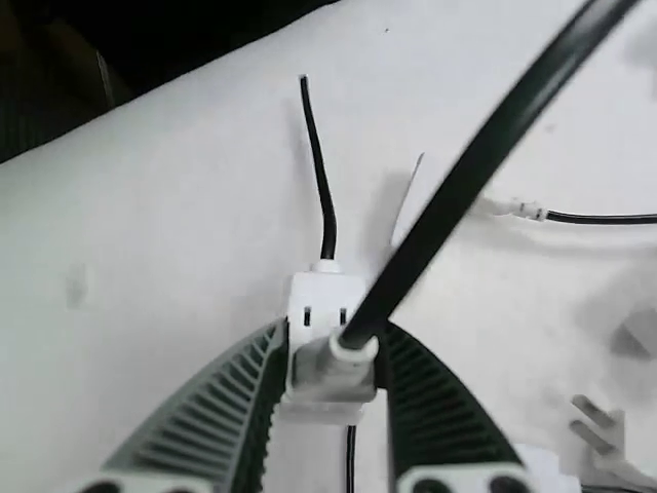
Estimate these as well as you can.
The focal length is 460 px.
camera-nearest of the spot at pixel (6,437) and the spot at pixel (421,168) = the spot at pixel (421,168)
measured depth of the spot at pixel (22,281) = 28 cm
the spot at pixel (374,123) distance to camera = 26 cm
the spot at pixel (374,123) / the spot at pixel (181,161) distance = 12 cm
